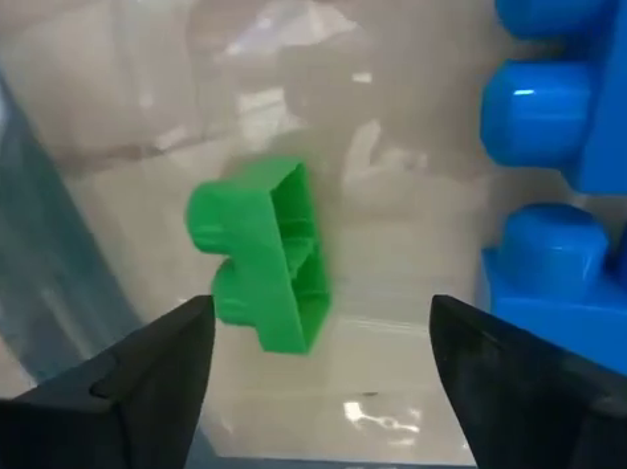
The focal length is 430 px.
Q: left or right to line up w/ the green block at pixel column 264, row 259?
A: left
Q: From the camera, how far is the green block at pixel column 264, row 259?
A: 0.129 m
